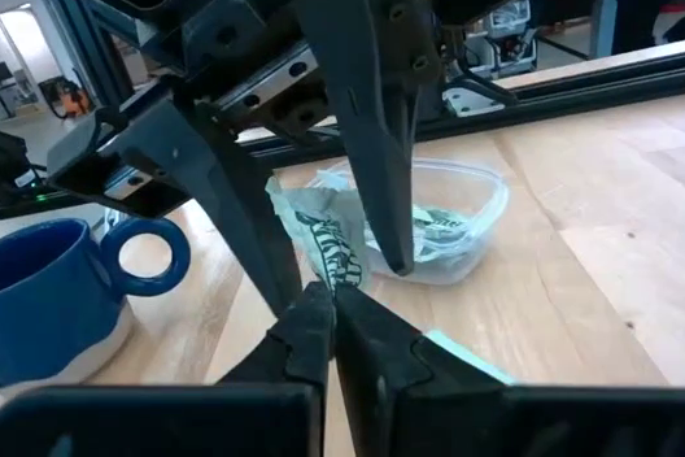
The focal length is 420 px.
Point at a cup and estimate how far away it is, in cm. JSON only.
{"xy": [27, 307], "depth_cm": 24.8}
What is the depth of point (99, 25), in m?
0.47
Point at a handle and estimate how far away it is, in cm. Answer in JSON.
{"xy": [139, 287], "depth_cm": 31.1}
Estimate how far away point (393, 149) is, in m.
0.11
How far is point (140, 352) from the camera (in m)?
0.29
